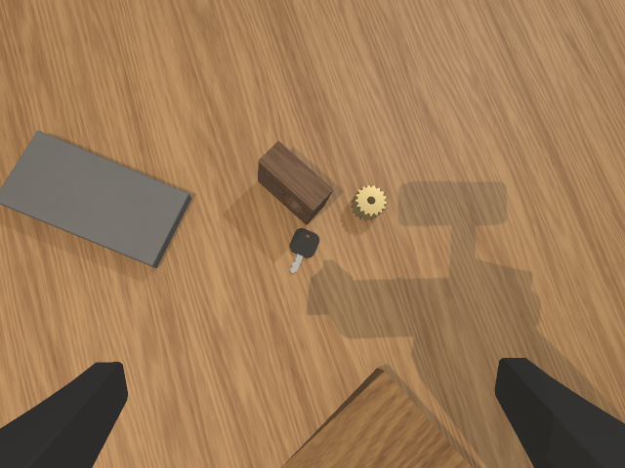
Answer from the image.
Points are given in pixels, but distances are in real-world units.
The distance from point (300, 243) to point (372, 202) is 80 millimetres.
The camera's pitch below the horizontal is 76 deg.
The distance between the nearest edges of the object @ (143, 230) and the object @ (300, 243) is 100 millimetres.
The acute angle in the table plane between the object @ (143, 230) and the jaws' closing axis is 22 deg.
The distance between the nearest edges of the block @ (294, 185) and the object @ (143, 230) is 64 millimetres.
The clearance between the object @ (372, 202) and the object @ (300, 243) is 42 millimetres.
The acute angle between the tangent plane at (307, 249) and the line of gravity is 90 deg.
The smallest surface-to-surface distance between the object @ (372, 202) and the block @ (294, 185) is 26 millimetres.
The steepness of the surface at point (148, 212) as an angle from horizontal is 0 deg.
